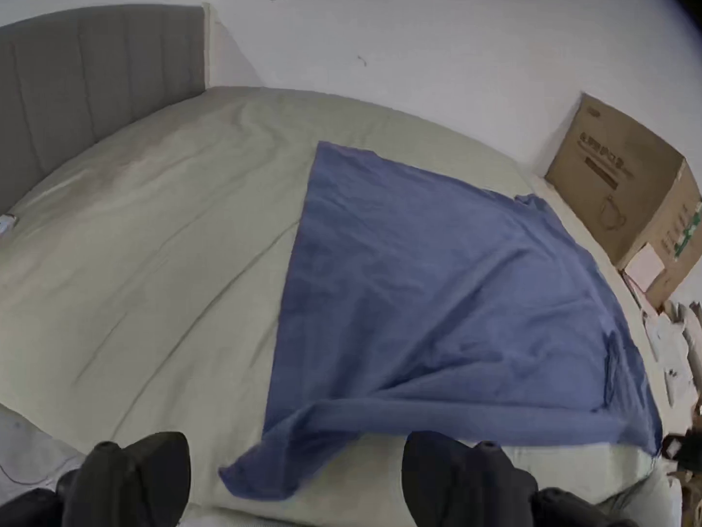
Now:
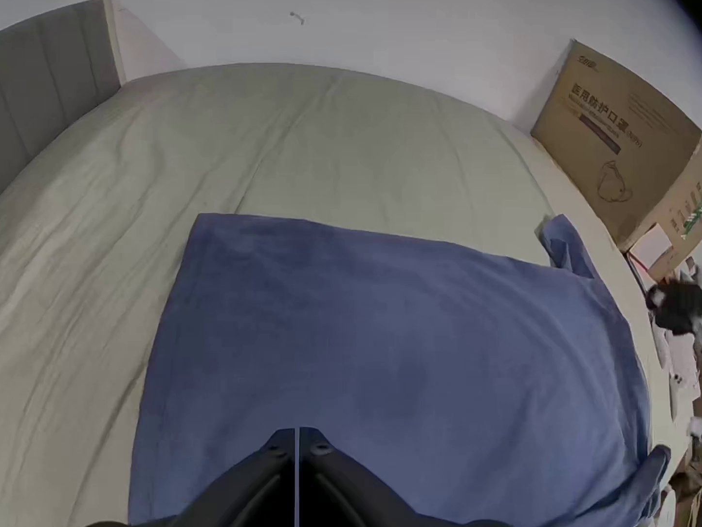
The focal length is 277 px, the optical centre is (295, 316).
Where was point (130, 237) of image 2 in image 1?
[270, 165]
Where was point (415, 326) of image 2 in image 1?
[463, 240]
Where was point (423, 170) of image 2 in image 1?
[459, 175]
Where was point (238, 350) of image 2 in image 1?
[362, 224]
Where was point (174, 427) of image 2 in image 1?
[322, 251]
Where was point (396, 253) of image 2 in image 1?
[446, 207]
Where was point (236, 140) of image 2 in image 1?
[331, 135]
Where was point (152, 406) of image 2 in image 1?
[305, 240]
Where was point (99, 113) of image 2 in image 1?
[197, 101]
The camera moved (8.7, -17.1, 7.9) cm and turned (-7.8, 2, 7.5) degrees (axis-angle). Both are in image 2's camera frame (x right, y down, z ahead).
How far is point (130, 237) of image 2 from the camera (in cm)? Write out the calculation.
In image 1: (270, 165)
Lens distortion: too large to triangulate
Depth ≈ 23.8 cm
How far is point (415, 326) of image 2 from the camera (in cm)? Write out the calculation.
In image 1: (463, 240)
Lens distortion: too large to triangulate
Depth ≈ 21.1 cm
